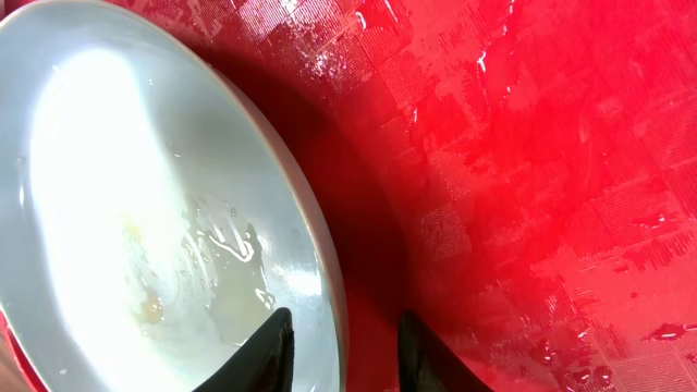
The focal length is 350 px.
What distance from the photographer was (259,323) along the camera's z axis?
0.395ft

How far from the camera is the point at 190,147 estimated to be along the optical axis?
114 millimetres

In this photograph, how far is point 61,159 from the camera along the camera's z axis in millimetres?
147

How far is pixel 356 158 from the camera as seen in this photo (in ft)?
0.305

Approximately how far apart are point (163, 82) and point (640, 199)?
0.128 m

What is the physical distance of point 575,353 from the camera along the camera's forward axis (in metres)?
0.082

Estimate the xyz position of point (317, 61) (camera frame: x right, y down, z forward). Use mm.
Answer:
(-7, -34, 91)

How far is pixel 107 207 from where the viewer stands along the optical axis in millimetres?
143

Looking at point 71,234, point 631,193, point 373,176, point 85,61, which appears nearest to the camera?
point 631,193

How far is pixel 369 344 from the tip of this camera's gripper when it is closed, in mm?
16

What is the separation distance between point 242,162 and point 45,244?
0.432 feet

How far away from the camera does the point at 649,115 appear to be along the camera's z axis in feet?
0.217

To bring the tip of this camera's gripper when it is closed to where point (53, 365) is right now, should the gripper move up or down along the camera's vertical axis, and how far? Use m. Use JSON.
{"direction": "down", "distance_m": 0.048}

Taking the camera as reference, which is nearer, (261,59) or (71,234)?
(261,59)

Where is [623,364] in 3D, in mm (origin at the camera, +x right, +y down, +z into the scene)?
(62, 38, 78)

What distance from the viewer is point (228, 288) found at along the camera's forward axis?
0.404ft

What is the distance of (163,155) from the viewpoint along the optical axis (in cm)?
12.0

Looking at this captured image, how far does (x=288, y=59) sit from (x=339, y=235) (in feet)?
0.165

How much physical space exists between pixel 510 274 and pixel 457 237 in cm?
1.5

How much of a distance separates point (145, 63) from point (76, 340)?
146mm

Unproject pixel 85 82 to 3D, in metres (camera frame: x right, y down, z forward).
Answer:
(-0.093, -0.040, 0.125)

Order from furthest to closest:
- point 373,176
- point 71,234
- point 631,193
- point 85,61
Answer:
point 71,234
point 85,61
point 373,176
point 631,193

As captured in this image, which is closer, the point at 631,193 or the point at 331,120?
the point at 631,193

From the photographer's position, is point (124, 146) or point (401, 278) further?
point (124, 146)

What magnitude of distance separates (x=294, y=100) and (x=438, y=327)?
73mm

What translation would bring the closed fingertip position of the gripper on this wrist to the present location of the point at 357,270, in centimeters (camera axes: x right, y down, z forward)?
(0.4, -1.3, 0.6)

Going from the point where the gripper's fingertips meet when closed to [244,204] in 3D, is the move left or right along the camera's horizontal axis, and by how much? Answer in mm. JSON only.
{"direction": "left", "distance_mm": 31}
